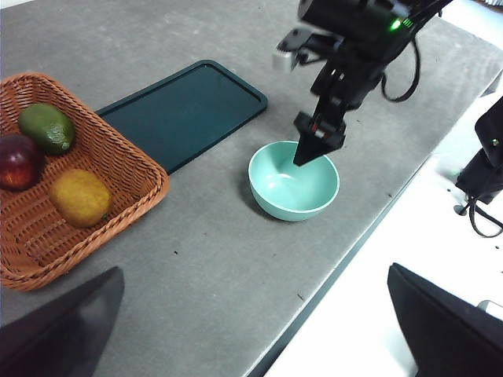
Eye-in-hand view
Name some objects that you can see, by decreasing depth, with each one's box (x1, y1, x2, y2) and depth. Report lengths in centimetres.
1. dark green tray: [97, 60, 267, 174]; 56.4 cm
2. mint green bowl: [248, 141, 340, 221]; 50.7 cm
3. green avocado: [18, 103, 75, 155]; 44.9 cm
4. dark red fruit: [0, 134, 44, 191]; 41.5 cm
5. brown wicker basket: [0, 72, 169, 291]; 40.8 cm
6. yellow fruit: [50, 169, 112, 228]; 40.0 cm

